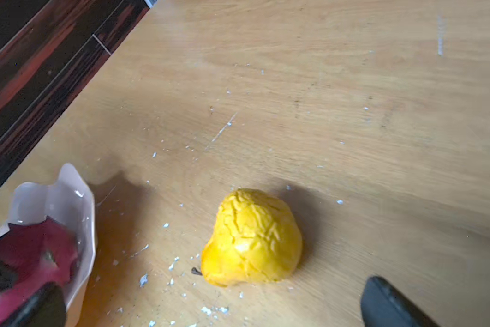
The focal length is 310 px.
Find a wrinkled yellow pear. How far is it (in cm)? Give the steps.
Pixel: (254, 245)
Edge pixels: (214, 229), (298, 260)
Size in the image = √((298 - 214)² + (260 - 229)²) = 90 px
Physical size ≈ 6.2 cm
Depth = focal length × physical size / size in the image = 310 × 6.2 / 90 = 21.4 cm
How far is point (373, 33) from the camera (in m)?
0.339
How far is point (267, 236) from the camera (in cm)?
20.7
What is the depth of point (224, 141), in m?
0.361
